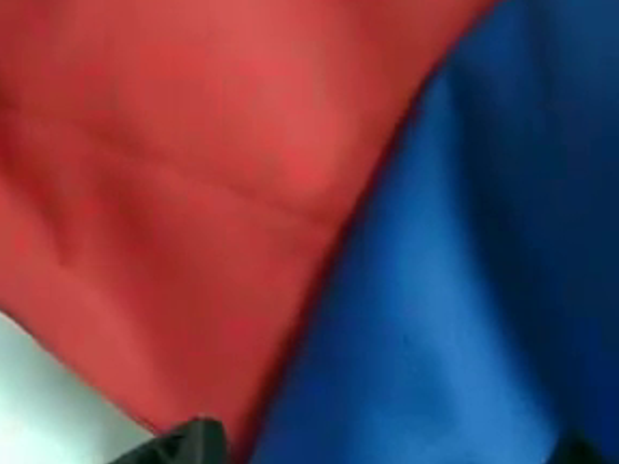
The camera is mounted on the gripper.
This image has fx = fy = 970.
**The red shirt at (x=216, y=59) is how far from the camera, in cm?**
Roughly 16.4 cm.

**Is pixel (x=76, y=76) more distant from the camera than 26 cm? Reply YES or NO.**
NO.

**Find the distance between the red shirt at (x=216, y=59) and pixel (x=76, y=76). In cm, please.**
Roughly 2.3 cm.

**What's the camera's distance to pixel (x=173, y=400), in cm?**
Roughly 16.7 cm.

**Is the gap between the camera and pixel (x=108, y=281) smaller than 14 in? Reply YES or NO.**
YES.

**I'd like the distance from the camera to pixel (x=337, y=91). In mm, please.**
Roughly 167 mm.

